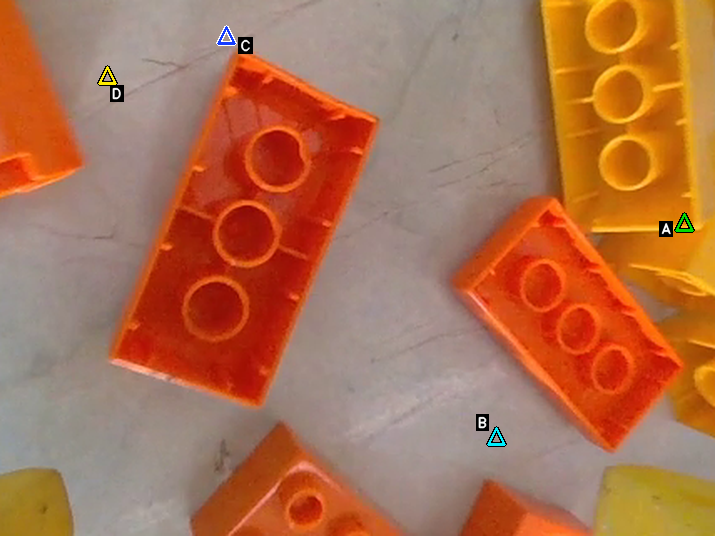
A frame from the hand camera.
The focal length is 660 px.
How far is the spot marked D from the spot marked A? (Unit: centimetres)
The distance is about 13.0 cm.
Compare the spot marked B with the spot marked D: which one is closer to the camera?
The spot marked D is nearer.
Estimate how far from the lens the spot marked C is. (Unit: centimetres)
It's about 14.2 cm away.
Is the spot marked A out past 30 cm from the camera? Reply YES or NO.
NO
